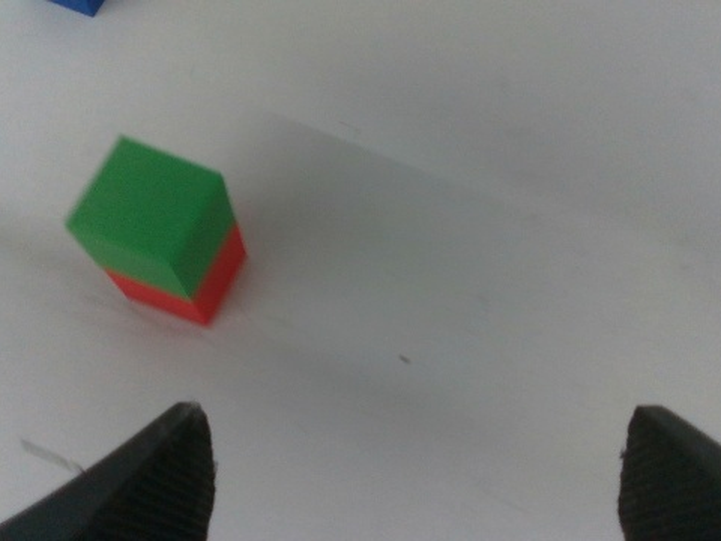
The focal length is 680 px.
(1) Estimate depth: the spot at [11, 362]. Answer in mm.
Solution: About 375 millimeters.
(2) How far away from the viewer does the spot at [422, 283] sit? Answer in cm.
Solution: About 41.1 centimeters.
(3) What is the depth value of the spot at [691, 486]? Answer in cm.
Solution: About 9.4 centimeters.
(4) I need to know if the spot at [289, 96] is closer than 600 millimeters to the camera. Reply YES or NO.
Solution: YES.
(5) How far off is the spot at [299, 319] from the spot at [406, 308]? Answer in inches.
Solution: About 2.5 inches.
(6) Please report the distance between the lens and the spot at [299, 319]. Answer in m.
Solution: About 0.397 meters.
